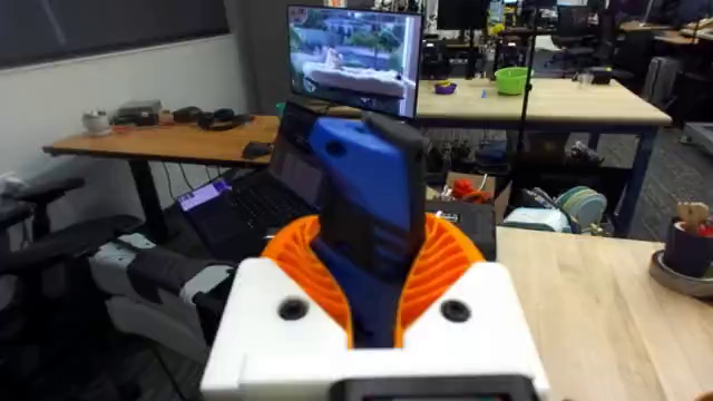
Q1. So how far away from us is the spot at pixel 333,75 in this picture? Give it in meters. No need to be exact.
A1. It's 1.63 meters away.

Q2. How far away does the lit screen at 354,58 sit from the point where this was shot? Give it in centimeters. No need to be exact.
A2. I'd estimate 155 centimeters.

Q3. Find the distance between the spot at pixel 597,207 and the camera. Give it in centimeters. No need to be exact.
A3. Around 108 centimeters.

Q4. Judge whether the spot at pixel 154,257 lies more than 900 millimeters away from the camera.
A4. No

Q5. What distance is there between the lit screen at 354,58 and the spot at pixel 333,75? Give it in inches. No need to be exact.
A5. About 5 inches.

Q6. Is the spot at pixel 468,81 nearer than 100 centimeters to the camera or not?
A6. No

